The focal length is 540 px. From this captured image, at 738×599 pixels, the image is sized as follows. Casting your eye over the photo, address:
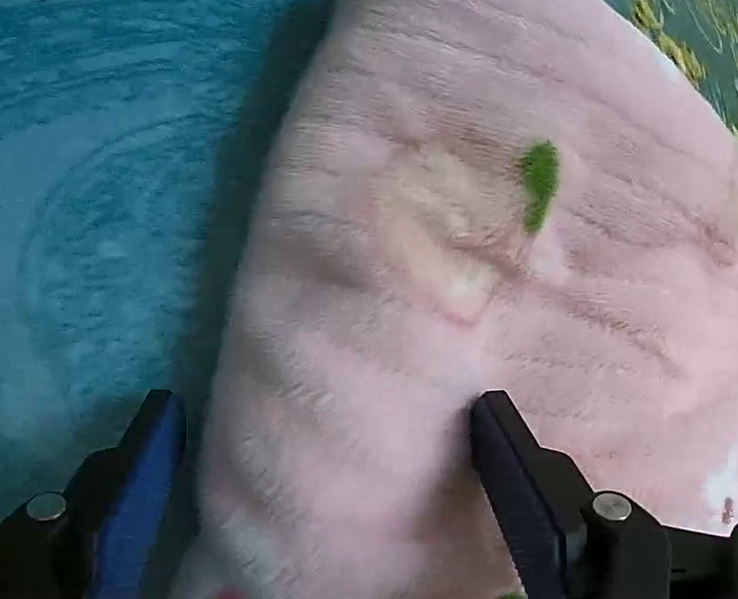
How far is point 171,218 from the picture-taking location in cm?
14.1

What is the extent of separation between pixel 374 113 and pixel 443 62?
0.073 feet

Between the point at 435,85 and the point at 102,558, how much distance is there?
12.3cm

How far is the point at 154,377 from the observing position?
0.445 ft

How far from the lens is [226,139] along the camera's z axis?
0.15 metres

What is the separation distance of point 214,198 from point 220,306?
3.1 centimetres

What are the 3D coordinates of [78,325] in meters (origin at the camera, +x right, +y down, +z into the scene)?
(-0.075, 0.008, 0.126)

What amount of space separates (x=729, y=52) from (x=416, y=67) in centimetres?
44.6

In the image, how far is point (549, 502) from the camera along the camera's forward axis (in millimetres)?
83

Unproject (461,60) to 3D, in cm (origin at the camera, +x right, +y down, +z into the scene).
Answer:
(2.4, -6.0, 12.6)

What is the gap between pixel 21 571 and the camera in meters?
0.06

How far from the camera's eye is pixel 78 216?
0.420 feet

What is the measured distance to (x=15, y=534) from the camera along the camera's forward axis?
66 millimetres

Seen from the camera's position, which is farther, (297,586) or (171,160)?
(171,160)

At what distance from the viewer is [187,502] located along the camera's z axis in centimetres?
13.4

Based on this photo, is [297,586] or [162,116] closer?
[297,586]

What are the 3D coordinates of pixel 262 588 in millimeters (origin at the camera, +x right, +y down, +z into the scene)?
(-22, 64, 105)

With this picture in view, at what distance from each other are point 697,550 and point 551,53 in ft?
0.41

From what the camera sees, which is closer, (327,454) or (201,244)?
(327,454)

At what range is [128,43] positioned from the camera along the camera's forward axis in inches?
5.38
